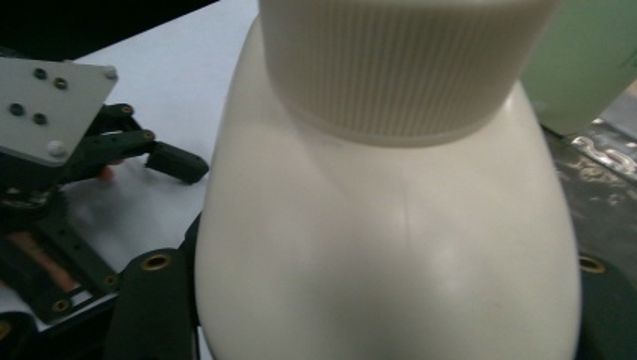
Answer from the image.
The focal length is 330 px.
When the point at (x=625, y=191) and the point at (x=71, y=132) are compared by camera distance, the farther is the point at (x=625, y=191).
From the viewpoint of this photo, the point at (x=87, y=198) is 0.25 meters away.
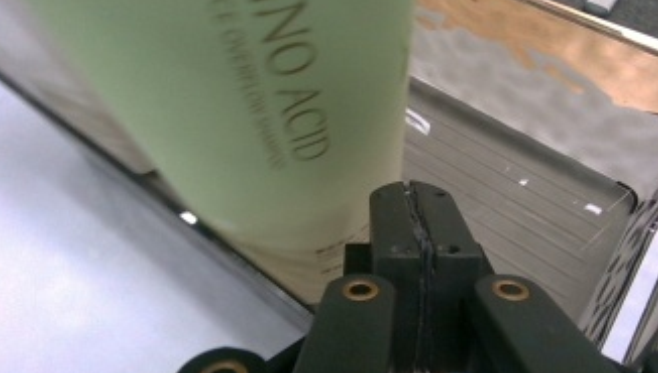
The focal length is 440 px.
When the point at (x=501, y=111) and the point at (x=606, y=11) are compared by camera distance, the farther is the point at (x=606, y=11).
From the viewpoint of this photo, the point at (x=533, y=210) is 0.21 meters away.
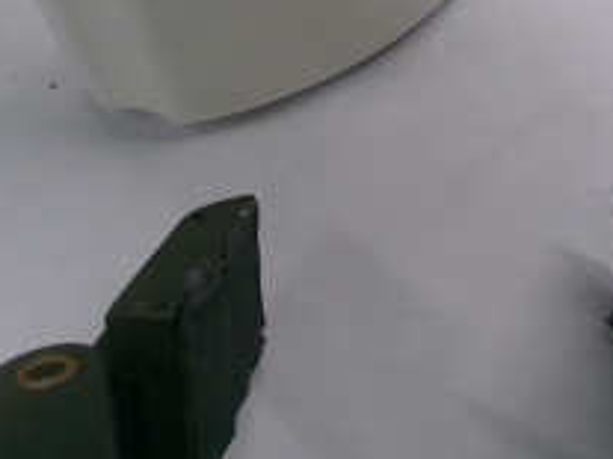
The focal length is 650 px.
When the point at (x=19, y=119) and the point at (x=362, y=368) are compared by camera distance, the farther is the point at (x=19, y=119).
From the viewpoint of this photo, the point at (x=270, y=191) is 0.12 meters away.
